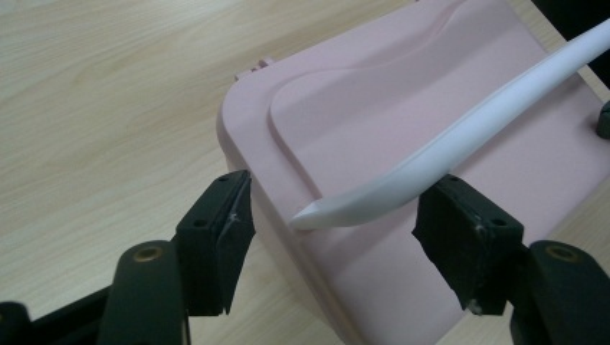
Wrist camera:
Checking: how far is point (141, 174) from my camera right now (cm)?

27.4

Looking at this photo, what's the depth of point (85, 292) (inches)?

9.4

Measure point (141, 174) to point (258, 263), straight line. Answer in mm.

129

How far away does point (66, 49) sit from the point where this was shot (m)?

0.294

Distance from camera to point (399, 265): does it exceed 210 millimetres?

No

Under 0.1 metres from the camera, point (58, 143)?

No

